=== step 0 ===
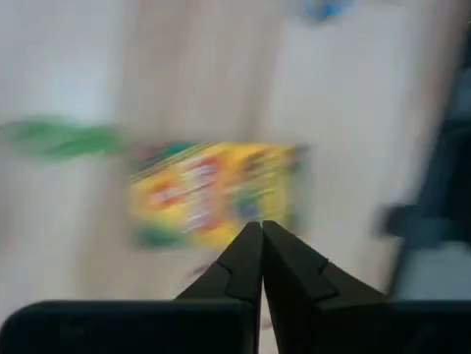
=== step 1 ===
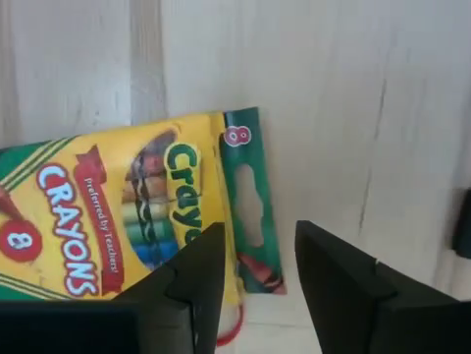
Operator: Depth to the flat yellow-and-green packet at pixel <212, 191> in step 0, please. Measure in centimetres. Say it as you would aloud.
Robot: twenty-three centimetres
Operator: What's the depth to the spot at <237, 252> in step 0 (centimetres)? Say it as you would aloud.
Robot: eight centimetres
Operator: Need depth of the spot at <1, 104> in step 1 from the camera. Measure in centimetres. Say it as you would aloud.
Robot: twelve centimetres
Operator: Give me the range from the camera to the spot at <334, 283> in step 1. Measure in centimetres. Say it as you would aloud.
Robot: seven centimetres
